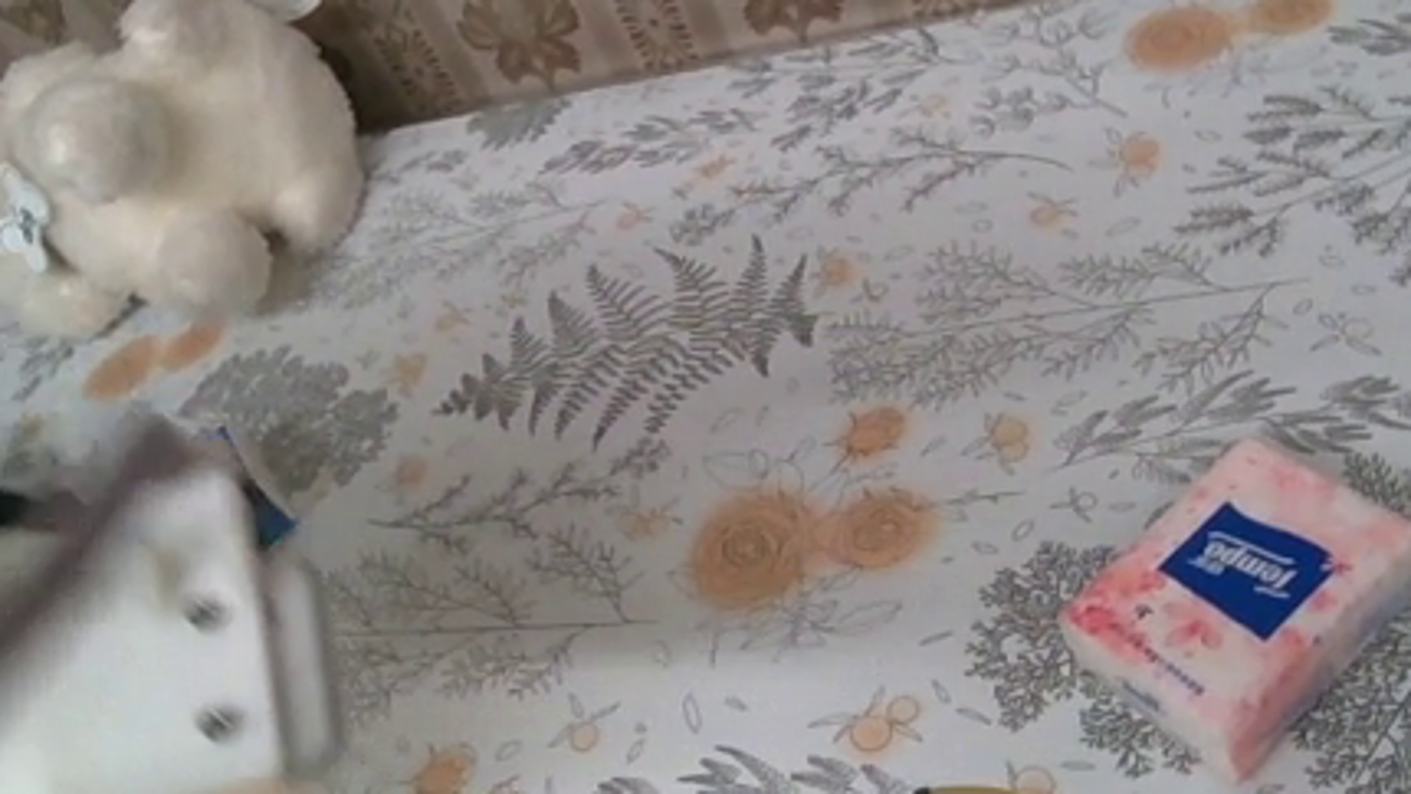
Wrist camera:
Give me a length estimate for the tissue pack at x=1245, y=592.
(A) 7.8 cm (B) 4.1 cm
A
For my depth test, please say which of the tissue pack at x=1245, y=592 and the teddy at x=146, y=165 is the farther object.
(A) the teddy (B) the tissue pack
A
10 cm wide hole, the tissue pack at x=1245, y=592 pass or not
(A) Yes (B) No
A
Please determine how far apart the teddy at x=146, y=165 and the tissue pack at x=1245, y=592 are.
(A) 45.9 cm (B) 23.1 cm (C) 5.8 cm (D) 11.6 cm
A
